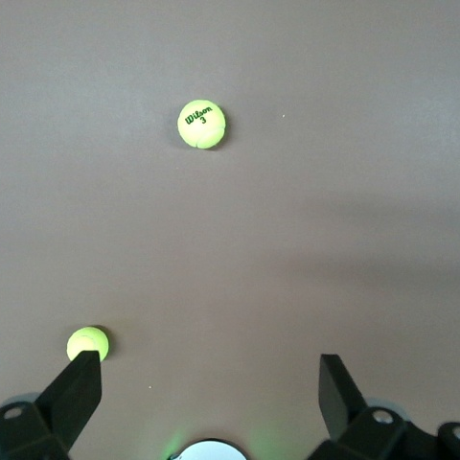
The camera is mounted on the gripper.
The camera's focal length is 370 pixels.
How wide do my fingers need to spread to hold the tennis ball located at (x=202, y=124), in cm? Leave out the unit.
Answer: 6.8
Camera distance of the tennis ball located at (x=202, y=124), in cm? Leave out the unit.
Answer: 51.5
